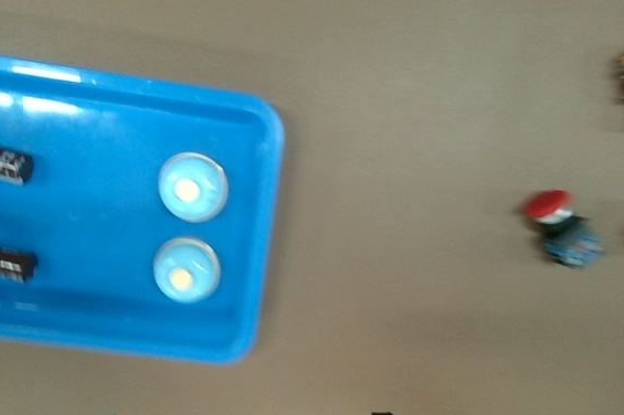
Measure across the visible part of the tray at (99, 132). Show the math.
True size: about 26.0 cm
Opposite edges: (65, 344), (104, 73)
Size in pixels = sqrt((104 - 65)^2 + (344 - 73)^2) = 274 px
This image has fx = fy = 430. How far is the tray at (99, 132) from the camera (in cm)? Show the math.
Distance = focal length * true size / size in pixels = 430 * 26.0 / 274 = 40.8 cm
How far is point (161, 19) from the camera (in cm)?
38.3
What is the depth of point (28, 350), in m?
0.463
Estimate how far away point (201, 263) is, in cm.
40.5
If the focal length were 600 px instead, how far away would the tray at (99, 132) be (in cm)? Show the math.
Distance = focal length * true size / size in pixels = 600 * 26.0 / 274 = 56.9 cm
